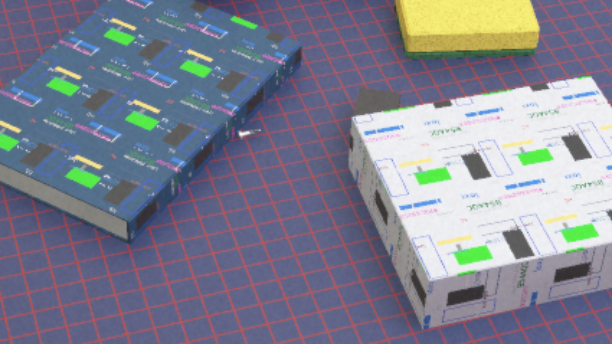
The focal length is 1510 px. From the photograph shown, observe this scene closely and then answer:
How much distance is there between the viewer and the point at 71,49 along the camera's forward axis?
1082 mm

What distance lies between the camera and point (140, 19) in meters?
1.110

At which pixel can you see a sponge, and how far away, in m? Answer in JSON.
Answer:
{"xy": [465, 19], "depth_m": 1.116}

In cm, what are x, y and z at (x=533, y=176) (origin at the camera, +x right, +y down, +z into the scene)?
(14.6, 0.3, 96.7)

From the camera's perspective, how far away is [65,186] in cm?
98.3

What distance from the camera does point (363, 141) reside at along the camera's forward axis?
98.7 cm

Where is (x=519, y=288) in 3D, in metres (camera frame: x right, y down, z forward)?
(0.132, 0.072, 0.931)

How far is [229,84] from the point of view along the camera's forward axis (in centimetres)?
106.1

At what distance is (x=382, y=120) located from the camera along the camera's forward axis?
39.43 inches

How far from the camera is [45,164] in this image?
39.23 inches

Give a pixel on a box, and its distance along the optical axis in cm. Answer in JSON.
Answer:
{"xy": [513, 200], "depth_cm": 95.0}

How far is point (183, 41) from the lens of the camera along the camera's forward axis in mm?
1093

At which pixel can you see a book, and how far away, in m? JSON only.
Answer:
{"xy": [126, 108], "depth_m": 1.039}
